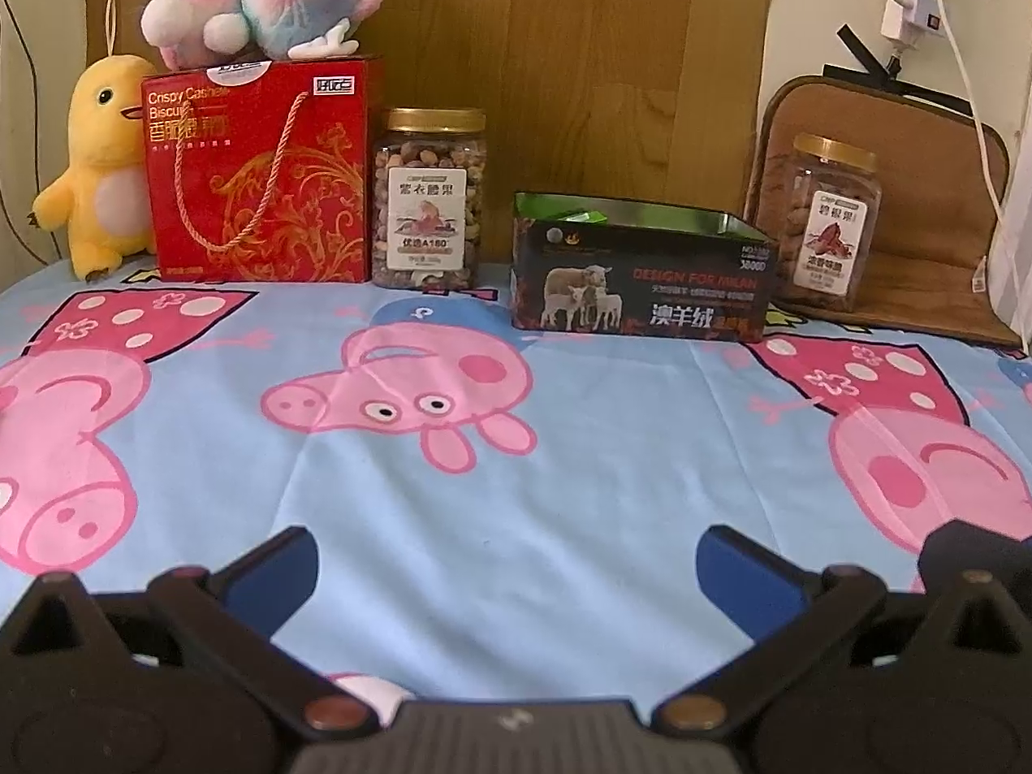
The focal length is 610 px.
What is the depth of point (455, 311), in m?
0.460
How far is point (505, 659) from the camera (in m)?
0.208
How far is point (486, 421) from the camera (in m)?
0.337
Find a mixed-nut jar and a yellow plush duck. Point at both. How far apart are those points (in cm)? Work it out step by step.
Mixed-nut jar: pixel (429, 157), depth: about 45.9 cm
Yellow plush duck: pixel (101, 193), depth: about 45.0 cm
Gap across the image: about 32.1 cm
Depth gap = 45.9 - 45.0 = 0.9 cm
Total distance = sqrt(gap across the image^2 + depth gap^2) = sqrt(32.1^2 + 0.9^2) = 32.1 cm
